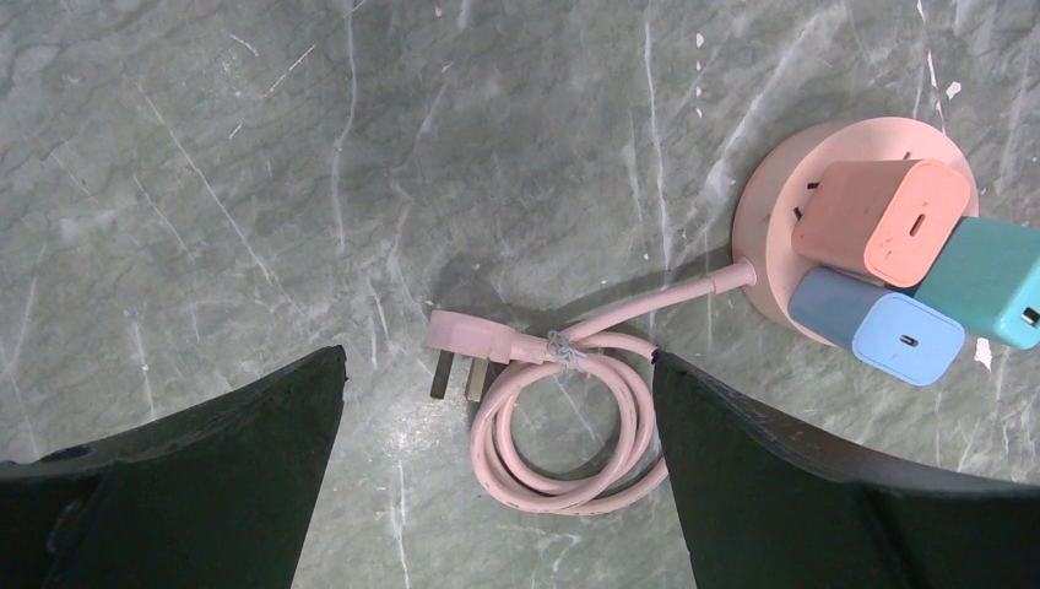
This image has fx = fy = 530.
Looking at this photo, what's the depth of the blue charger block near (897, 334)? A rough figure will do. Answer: Around 190 mm
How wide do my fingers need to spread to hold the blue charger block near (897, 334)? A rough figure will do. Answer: Around 26 mm
